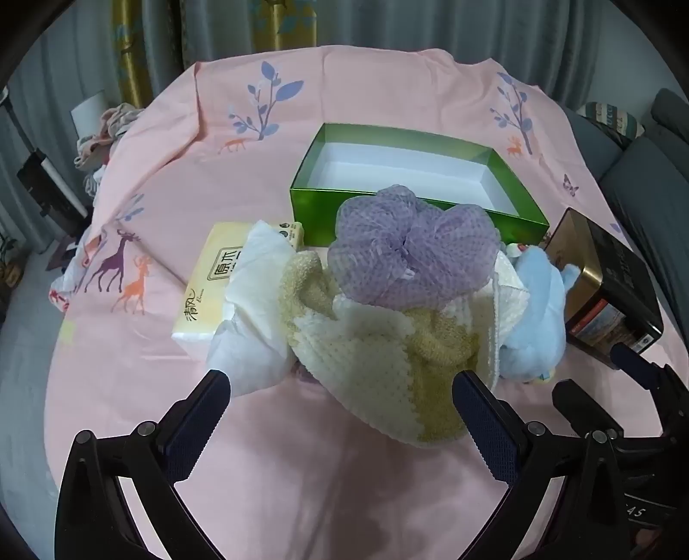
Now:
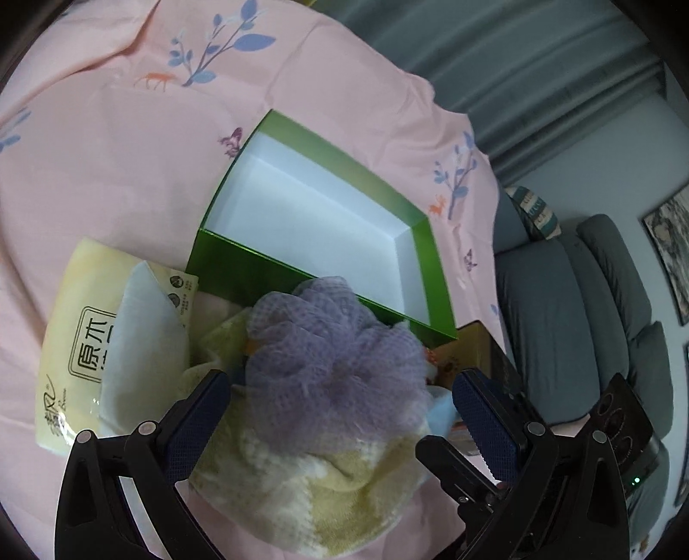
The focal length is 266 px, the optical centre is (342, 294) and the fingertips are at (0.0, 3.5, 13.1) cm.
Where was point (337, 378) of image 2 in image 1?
[407, 242]
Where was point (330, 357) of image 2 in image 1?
[396, 228]
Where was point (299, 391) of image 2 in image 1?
[372, 250]
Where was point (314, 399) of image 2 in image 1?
[387, 256]
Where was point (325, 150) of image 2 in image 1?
[382, 132]
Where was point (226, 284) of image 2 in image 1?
[328, 231]
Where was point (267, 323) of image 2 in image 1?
[341, 218]
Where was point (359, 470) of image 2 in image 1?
[458, 337]
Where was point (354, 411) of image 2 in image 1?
[429, 266]
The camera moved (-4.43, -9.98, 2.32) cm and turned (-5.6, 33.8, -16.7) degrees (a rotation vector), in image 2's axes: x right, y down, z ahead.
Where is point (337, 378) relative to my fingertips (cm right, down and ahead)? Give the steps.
Same point in image 1: (407, 242)
Lens distortion: small
Without the rotation = (407, 242) rotated by (5.6, -33.8, 16.7) degrees = (264, 211)
Parallax in y = 211 − 378 = -167 px
Pixels from centre = 211 − 294 = -83 px
Depth = (focal length × move down − pixels from centre × move ahead) / parallax = (266 × (-9.98) − (-83) × 2.32) / (-167) = (-2654.68 − (-192.56)) / (-167) = -2462.12 / (-167) = 14.7 cm
Right of the camera ≈ -0.3 cm
Down from the camera ≈ 4.8 cm
From the fingertips = (right, down, depth) − fingertips = (-0.3, 4.8, 14.7) − (0.0, 3.5, 13.1) = (-0.3, 1.3, 1.6) cm
Between the fingers? maybe
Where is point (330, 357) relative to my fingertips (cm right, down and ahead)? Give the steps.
Same point in image 1: (396, 228)
Lens distortion: small
Without the rotation = (396, 228) rotated by (5.6, -33.8, 16.7) degrees = (257, 192)
Parallax in y = 192 − 357 = -165 px
Pixels from centre = 192 − 294 = -102 px
Depth = (focal length × move down − pixels from centre × move ahead) / parallax = (266 × (-9.98) − (-102) × 2.32) / (-165) = (-2654.68 − (-236.64)) / (-165) = -2418.04 / (-165) = 14.7 cm
Right of the camera = (x − centre x) × depth / focal length = (330 − 342) × 14.7 / 266 = -0.7 cm
Down from the camera = (y − centre y) × depth / focal length = (357 − 294) × 14.7 / 266 = 3.5 cm
From the fingertips = (right, down, depth) − fingertips = (-0.7, 3.5, 14.7) − (0.0, 3.5, 13.1) = (-0.7, 0.0, 1.6) cm
Between the fingers? maybe
